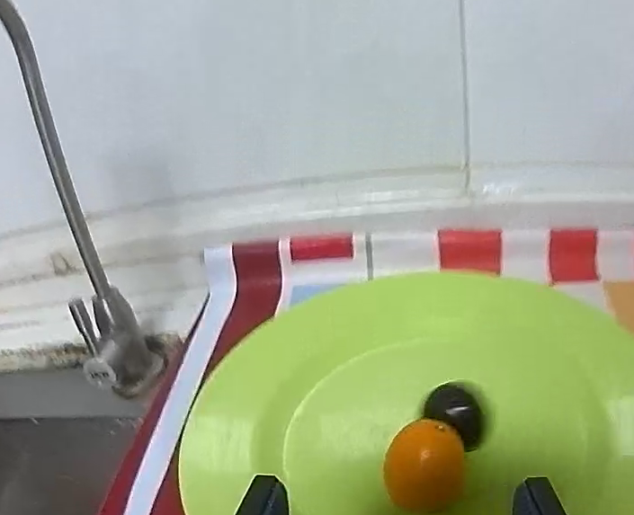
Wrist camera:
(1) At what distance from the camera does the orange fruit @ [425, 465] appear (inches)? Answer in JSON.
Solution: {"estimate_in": 7.3}
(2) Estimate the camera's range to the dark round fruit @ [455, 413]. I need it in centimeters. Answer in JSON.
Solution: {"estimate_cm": 21.2}
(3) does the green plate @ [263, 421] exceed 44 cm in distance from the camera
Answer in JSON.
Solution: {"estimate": false}
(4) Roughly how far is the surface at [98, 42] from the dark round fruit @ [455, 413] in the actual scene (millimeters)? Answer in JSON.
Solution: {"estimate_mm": 314}
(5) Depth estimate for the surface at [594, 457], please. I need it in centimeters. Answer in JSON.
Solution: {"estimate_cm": 19.6}
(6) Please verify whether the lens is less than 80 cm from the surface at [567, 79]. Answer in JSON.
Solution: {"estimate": true}
